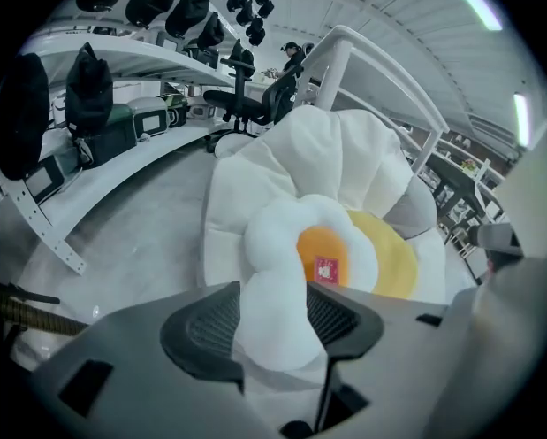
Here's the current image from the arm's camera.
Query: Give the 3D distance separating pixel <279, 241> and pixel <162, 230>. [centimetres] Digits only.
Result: 49.5
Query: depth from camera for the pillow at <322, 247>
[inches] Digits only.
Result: 8.3
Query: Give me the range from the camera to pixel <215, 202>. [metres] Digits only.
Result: 0.226
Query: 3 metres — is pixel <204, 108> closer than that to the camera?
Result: yep
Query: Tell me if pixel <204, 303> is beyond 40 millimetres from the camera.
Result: yep
